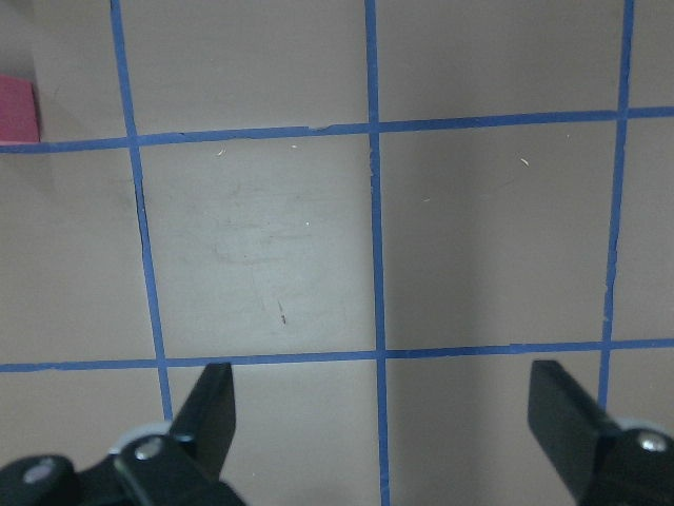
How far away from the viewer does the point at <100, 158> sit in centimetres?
48.6cm

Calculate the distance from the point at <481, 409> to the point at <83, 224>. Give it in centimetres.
45.6cm

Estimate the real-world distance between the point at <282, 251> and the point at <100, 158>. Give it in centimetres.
20.3cm

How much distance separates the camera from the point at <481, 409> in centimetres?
52.0cm

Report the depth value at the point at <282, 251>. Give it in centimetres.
49.9cm

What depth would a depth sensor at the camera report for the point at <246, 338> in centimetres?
51.4cm

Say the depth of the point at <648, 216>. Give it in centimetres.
49.0cm

